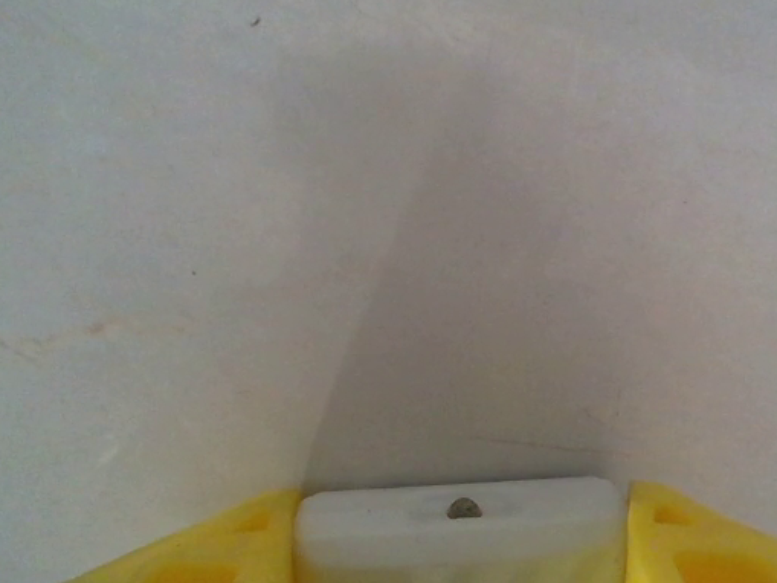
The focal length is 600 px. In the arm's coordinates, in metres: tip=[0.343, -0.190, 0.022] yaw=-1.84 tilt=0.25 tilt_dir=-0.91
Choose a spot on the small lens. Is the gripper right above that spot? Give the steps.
Small lens: at (461, 508)
Spot straight below the gripper: (461, 524)
Offset right in the image ≈ -0.001 m
Offset up in the image ≈ 0.006 m
Image right, in the arm's axes = (cos(yaw), sin(yaw)) = (cos(-1.84), sin(-1.84)) = (-0.266, -0.964)
Image up, in the arm's axes = (-sin(yaw), cos(yaw)) = (0.964, -0.266)
Move = offset right × image right + offset up × image up = -0.001 × (-0.266, -0.964) + 0.006 × (0.964, -0.266) = (0.006, -0.001) m
New position = tip + move = (0.343, -0.190) + (0.006, -0.001) = (0.349, -0.191) m
Distance to move = √(0.006² + (-0.001)²) = 0.006 m
Lined up (within 0.02 m)? 0.006 < 0.02, so yes
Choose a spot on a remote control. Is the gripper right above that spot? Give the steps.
Remote control: at (461, 560)
Spot straight below the gripper: (461, 524)
Offset right in the image ≈ -0.002 m
Offset up in the image ≈ 0.003 m
Image right, in the arm's axes = (cos(yaw), sin(yaw)) = (cos(-1.84), sin(-1.84)) = (-0.266, -0.964)
Image up, in the arm's axes = (-sin(yaw), cos(yaw)) = (0.964, -0.266)
Move = offset right × image right + offset up × image up = -0.002 × (-0.266, -0.964) + 0.003 × (0.964, -0.266) = (0.003, 0.001) m
New position = tip + move = (0.343, -0.190) + (0.003, 0.001) = (0.346, -0.189) m
Distance to move = √(0.003² + 0.001²) = 0.003 m
Lined up (within 0.02 m)? 0.003 < 0.02, so yes
